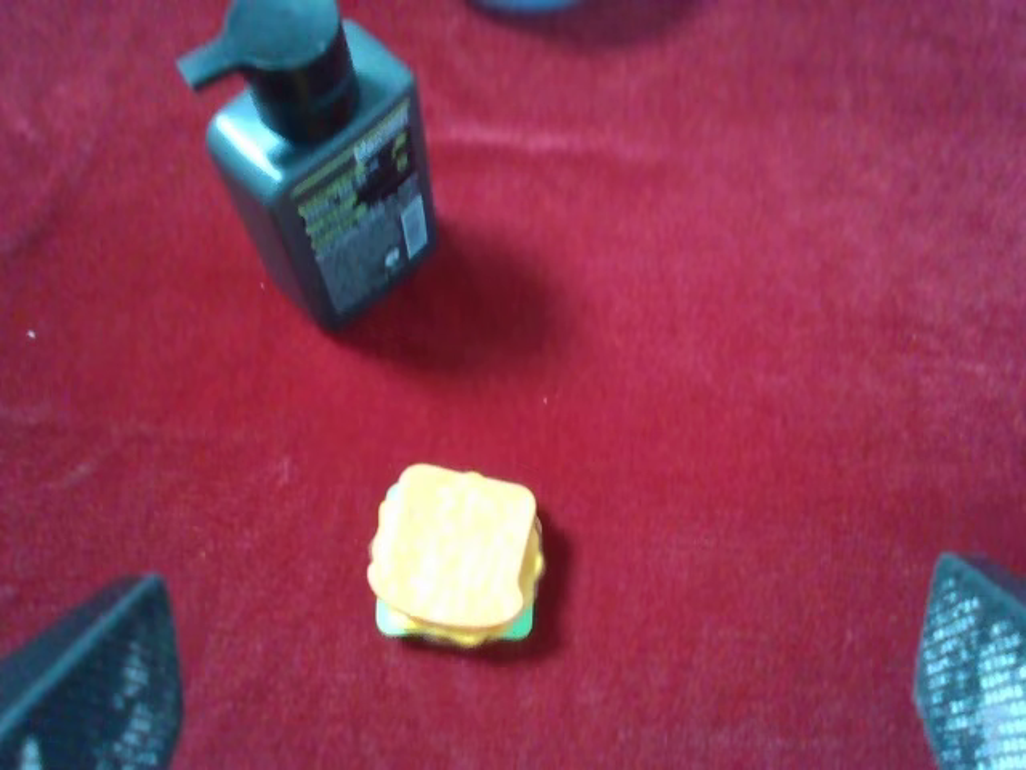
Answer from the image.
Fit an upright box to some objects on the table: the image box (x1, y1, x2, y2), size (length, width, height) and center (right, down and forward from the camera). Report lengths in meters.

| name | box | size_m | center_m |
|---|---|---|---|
| yellow toy sandwich | [367, 464, 543, 646] | [0.056, 0.055, 0.030] | [-0.019, 0.061, 0.334] |

